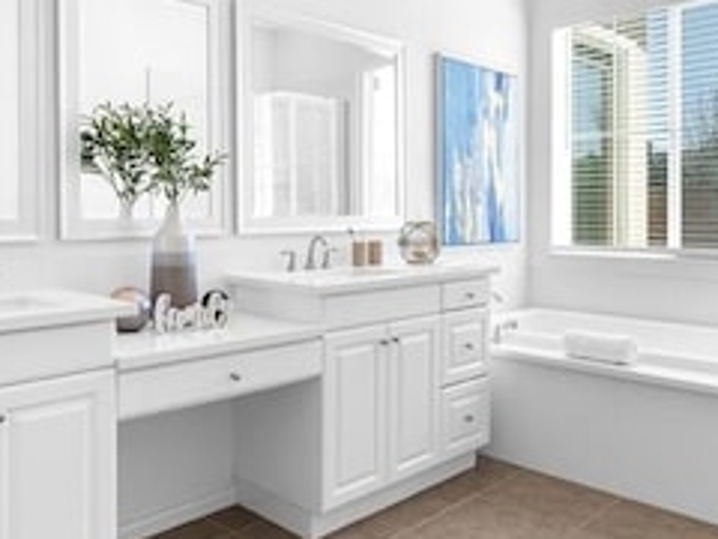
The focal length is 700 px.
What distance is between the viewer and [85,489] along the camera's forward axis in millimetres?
1789

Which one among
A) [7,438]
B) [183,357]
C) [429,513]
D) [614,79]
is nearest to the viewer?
[7,438]

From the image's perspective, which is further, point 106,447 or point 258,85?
point 258,85

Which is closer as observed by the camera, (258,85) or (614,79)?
(258,85)

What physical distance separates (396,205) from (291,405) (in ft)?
4.01

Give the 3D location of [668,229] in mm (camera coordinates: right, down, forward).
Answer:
(1626, -223, 3600)

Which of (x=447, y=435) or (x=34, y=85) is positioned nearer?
(x=34, y=85)

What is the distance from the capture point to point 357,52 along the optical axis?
10.1 ft

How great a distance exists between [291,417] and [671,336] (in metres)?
2.03

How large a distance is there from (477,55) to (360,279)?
1809mm

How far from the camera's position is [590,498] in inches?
110

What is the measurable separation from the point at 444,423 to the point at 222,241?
1147 mm

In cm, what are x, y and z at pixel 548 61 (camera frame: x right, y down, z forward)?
(112, -123, 398)

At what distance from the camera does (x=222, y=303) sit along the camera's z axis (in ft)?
7.75

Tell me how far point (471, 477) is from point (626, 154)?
76.8 inches

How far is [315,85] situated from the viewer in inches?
115

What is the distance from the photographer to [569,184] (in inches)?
158

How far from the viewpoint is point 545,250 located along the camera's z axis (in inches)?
160

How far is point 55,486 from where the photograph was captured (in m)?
1.73

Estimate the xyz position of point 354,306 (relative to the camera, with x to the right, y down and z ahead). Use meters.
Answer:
(-0.01, 0.12, 2.48)

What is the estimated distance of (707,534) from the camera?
249cm

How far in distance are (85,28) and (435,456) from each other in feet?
6.61

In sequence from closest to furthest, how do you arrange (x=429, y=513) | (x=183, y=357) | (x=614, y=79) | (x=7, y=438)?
(x=7, y=438) → (x=183, y=357) → (x=429, y=513) → (x=614, y=79)
